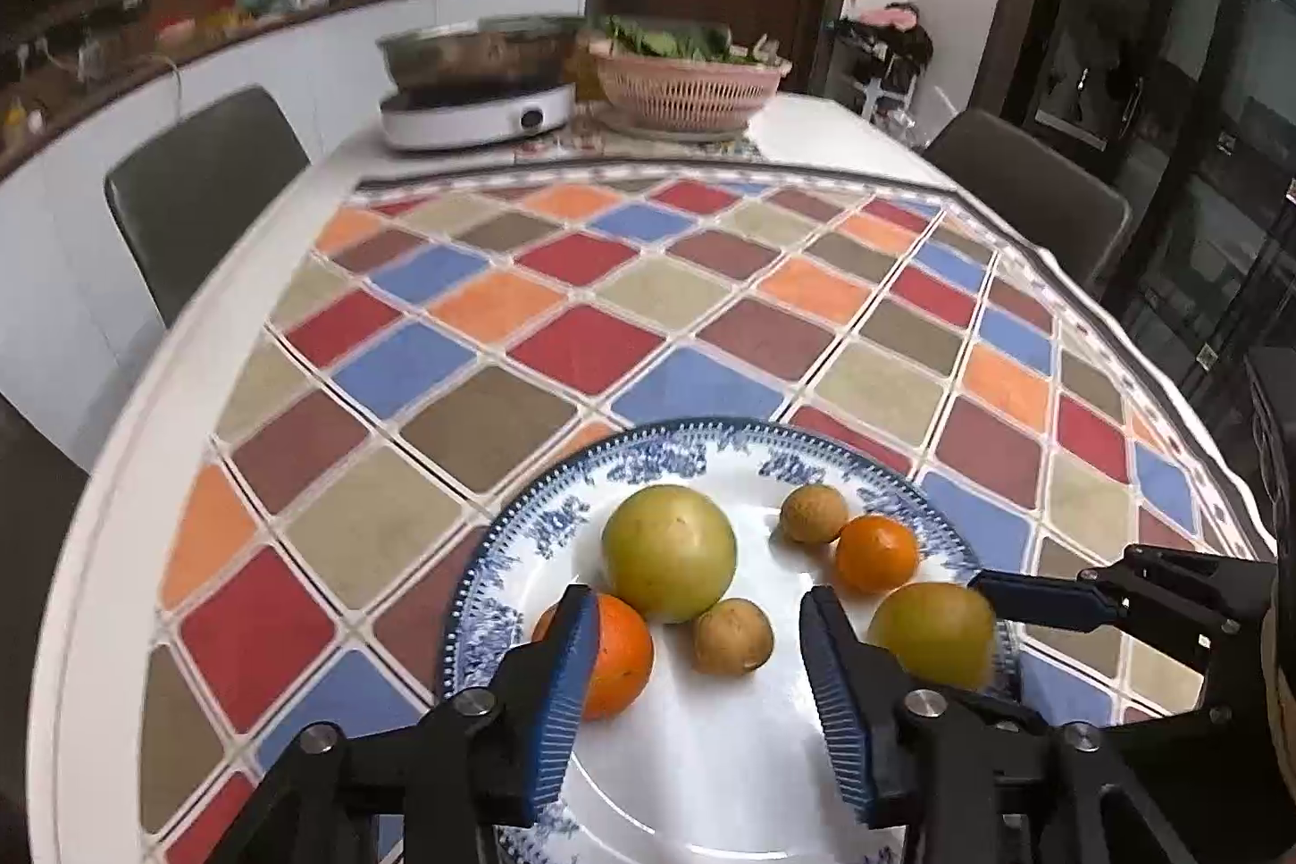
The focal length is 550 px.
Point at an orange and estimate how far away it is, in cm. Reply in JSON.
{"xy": [621, 657], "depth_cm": 16.0}
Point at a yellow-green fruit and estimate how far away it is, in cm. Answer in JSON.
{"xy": [667, 551], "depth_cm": 17.4}
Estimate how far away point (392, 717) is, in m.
0.16
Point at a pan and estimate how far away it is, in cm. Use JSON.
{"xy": [486, 54], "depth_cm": 42.5}
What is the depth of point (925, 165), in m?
0.69
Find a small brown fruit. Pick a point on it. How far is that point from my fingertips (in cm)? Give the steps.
Where the fingertips would meet: at (698, 604), depth ≈ 13.1 cm
Small brown fruit: at (731, 636), depth ≈ 17.1 cm
Ahead = object depth - fingertip depth = 17.1 - 13.1 = 4.0 cm
Right of the fingertips ≈ 1.1 cm
Down from the fingertips ≈ 2.2 cm
Distance = √(ahead² + right² + down²) = √(4.0² + 1.1² + 2.2²) = 4.7 cm
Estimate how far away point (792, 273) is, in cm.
38.0
